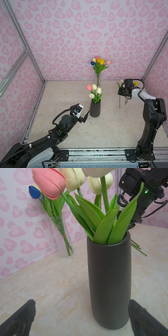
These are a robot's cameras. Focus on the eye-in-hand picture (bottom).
Determine whether the black vase at (109, 280) is positioned to the right of the gripper in the frame.
A: No
B: Yes
=> B
How far is the black vase at (109, 280) in front of your fingers, counting only the gripper's forward direction?
A: 11.8cm
B: 5.8cm
=> B
